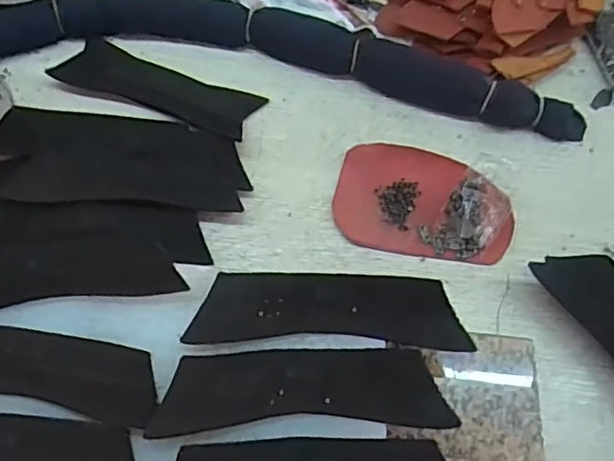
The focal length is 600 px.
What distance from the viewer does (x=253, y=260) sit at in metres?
0.624

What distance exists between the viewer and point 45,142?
0.651m

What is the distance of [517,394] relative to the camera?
550 mm

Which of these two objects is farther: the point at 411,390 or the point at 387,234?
the point at 387,234

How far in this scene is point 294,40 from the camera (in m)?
0.731

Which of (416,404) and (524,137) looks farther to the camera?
(524,137)

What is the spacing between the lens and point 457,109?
0.731m

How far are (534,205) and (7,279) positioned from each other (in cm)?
55.0

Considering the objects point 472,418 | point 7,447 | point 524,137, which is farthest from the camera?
point 524,137

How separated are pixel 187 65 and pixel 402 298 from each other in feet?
1.312

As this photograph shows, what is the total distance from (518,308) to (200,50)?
0.479 m

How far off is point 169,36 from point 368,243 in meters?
0.365

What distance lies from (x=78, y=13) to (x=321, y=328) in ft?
1.623

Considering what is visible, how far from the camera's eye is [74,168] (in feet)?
2.061

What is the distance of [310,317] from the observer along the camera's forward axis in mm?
524

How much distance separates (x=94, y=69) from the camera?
0.697 meters

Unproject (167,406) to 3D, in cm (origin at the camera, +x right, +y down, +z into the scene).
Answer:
(-11.1, 14.0, 47.5)

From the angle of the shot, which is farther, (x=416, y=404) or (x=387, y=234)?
(x=387, y=234)

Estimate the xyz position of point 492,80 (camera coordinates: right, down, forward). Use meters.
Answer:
(0.215, -0.174, 0.701)

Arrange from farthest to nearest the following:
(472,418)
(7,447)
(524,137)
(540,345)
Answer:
(524,137)
(540,345)
(472,418)
(7,447)

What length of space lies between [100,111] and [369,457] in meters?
0.462

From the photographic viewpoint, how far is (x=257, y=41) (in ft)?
2.434

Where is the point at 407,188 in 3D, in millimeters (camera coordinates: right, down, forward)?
(111, -47, 670)
